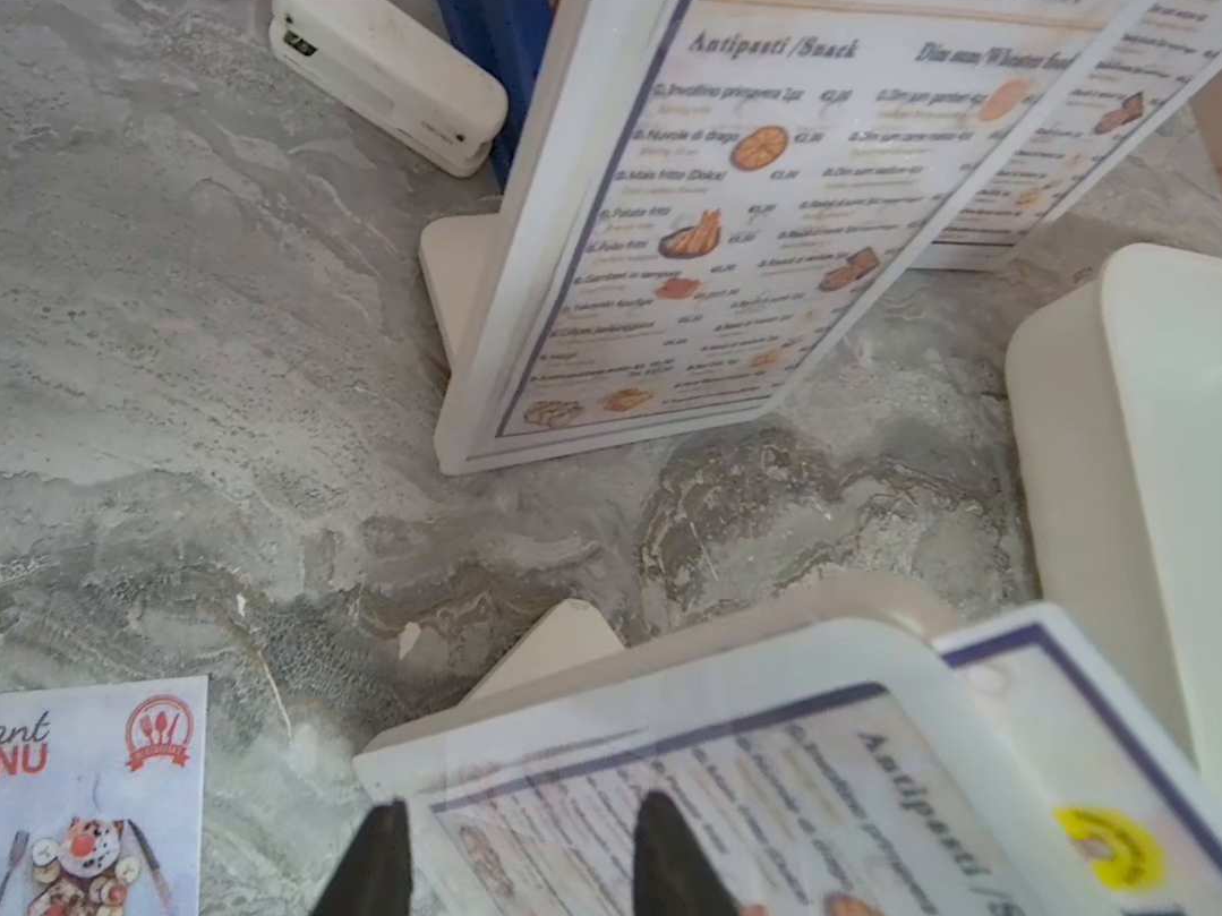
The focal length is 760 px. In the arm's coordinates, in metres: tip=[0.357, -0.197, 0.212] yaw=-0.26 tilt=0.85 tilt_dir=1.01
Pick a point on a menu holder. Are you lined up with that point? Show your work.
Menu holder: at (640, 678)
Spot straight below the gripper: (346, 732)
Gap right in the image ≈ 0.032 m
Gap up in the image ≈ 0.016 m
Image right, in the arm's axes = (cos(yaw), sin(yaw)) = (cos(-0.26), sin(-0.26)) = (0.966, -0.257)
Image up, in the arm's axes = (-sin(yaw), cos(yaw)) = (0.257, 0.966)
Move = gap right × image right + gap up × image up = 0.032 × (0.966, -0.257) + 0.016 × (0.257, 0.966) = (0.035, 0.007) m
Goal = tip + move = (0.357, -0.197) + (0.035, 0.007) = (0.392, -0.190) m
Distance to move = √(0.035² + 0.007²) = 0.036 m
Lined up (within 0.02 m)? 0.036 ≥ 0.02, so no
